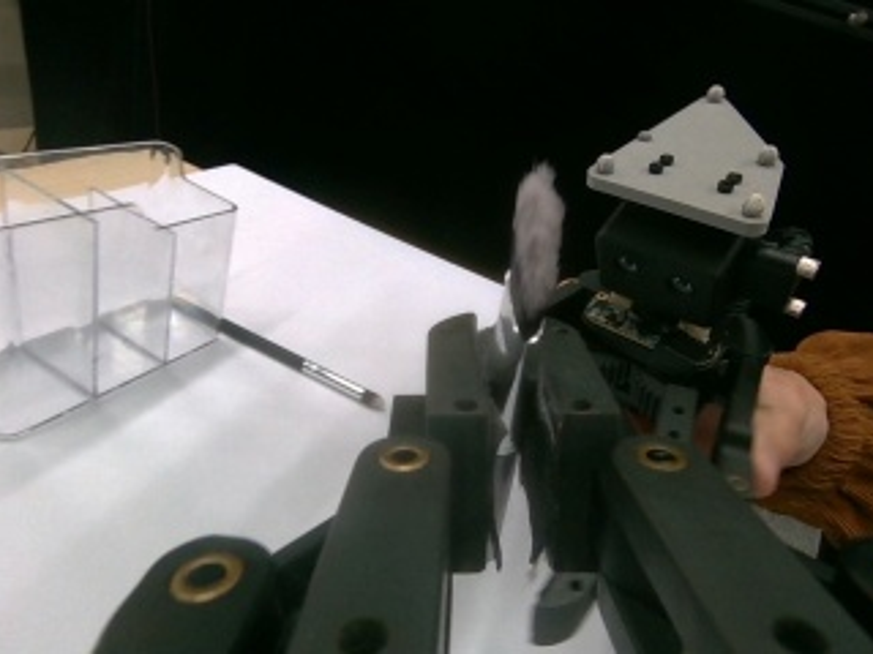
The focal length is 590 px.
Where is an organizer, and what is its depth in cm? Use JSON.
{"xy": [61, 243], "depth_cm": 22.7}
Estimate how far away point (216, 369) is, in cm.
32.9
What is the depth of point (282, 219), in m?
0.517
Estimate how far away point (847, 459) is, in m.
0.249
